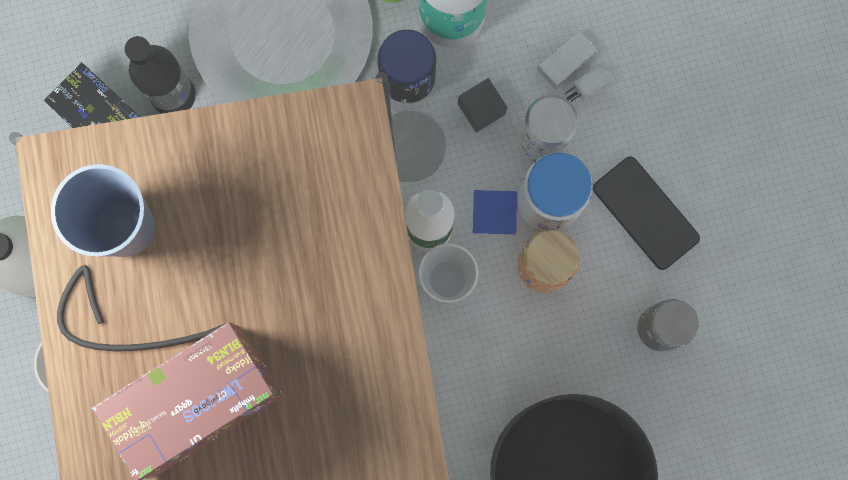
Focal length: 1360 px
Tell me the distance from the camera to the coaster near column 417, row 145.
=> 180 centimetres
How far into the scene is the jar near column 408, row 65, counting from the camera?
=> 171 centimetres
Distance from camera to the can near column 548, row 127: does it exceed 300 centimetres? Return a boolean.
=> False
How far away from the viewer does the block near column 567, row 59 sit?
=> 179 centimetres
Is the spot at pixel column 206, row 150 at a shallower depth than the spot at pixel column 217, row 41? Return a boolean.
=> True
